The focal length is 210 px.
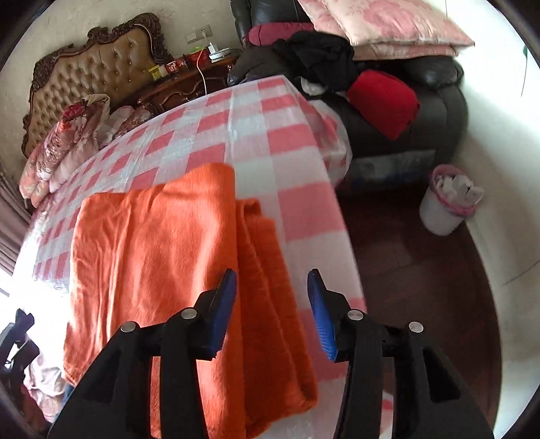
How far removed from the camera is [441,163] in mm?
617

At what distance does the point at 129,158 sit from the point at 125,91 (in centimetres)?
126.6

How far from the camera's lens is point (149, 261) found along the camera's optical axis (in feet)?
0.483

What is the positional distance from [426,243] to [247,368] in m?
0.879

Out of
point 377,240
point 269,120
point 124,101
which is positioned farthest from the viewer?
point 124,101

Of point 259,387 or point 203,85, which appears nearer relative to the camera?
point 259,387

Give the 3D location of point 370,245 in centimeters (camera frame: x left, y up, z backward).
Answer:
(-38.4, -8.3, -74.6)

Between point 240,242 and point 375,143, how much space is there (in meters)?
0.601

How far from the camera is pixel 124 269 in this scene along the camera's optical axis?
0.152 meters

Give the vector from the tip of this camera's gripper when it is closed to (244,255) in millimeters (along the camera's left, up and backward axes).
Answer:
(18, 17, -3)

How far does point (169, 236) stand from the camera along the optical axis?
15.2 cm

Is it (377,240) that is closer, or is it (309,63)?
(309,63)

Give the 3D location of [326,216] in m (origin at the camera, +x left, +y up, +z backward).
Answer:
(-0.046, 0.006, -0.172)

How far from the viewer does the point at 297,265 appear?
15.5 cm

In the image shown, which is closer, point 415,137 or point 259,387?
point 259,387

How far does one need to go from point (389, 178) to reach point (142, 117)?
1301 millimetres

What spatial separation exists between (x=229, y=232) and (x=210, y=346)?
0.079 meters

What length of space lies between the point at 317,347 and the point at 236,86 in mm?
489

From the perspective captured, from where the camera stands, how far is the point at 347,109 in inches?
19.43

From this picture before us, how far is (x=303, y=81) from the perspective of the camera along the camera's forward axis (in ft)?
1.743

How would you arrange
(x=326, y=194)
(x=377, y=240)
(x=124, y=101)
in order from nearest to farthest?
(x=326, y=194) < (x=377, y=240) < (x=124, y=101)

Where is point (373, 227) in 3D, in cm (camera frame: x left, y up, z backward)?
(-41.7, -1.1, -78.1)

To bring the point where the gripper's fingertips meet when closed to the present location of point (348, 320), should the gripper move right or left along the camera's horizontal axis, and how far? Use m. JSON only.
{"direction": "right", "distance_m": 0.028}

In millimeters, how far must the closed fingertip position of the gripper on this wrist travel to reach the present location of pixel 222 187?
75

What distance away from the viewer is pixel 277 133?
0.250 meters

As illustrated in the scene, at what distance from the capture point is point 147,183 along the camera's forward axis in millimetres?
262

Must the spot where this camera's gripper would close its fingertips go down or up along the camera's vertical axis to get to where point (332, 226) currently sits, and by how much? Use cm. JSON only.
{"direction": "up", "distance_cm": 3.4}
